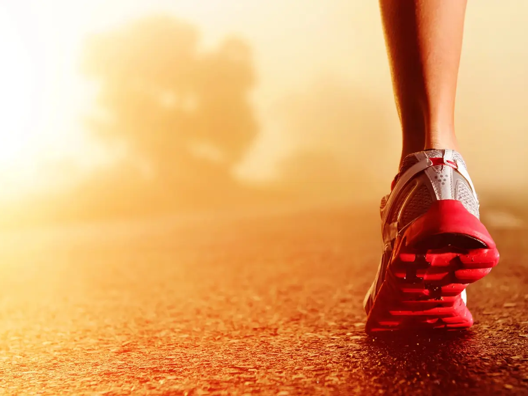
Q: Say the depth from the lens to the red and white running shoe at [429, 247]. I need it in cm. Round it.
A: 71
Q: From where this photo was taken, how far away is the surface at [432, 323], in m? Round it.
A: 0.79
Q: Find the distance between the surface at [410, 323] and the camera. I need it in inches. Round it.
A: 31
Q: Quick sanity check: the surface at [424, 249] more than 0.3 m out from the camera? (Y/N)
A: Y
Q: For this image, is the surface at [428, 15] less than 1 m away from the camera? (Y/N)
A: Y
